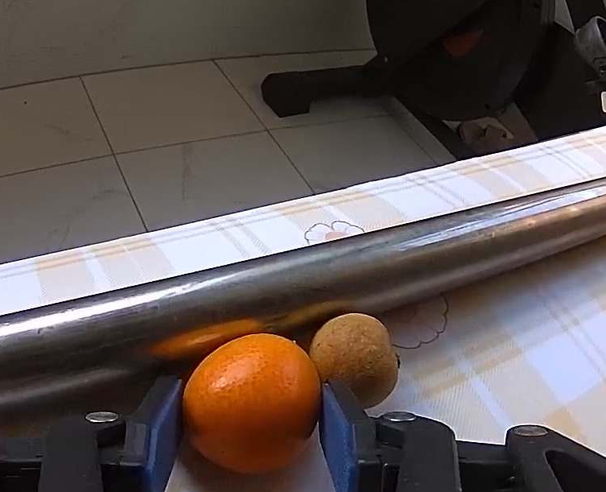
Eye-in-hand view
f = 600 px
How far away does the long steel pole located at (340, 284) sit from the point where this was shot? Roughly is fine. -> approximately 19 cm
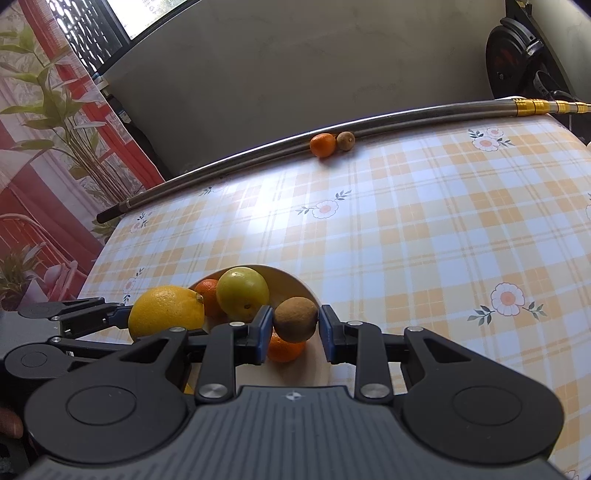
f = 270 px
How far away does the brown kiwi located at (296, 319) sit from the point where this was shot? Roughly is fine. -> approximately 13 cm
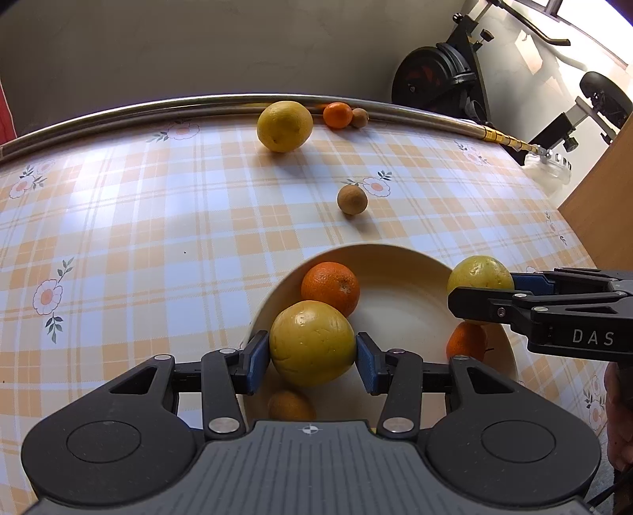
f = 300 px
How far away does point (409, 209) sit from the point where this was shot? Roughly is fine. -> approximately 29 cm
